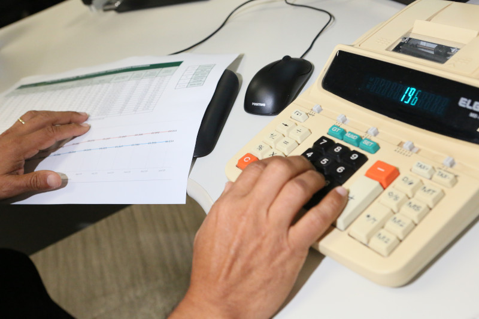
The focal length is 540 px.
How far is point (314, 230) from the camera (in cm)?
35.2
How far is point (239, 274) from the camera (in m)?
0.363
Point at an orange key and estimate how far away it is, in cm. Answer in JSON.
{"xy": [382, 173], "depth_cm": 36.5}
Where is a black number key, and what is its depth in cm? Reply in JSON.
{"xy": [354, 159], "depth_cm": 38.5}
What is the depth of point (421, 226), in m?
0.336
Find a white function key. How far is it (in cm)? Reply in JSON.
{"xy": [358, 200], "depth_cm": 35.7}
